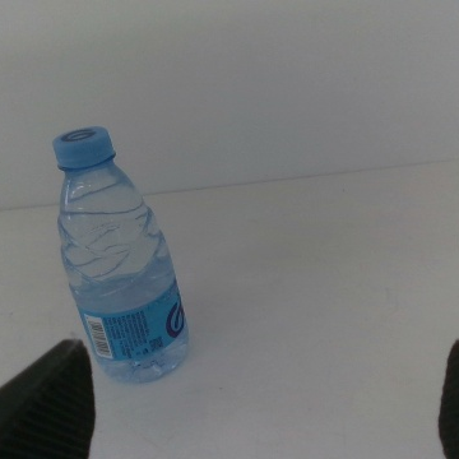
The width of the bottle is 6.2 cm.
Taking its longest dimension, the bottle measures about 16.6 cm.
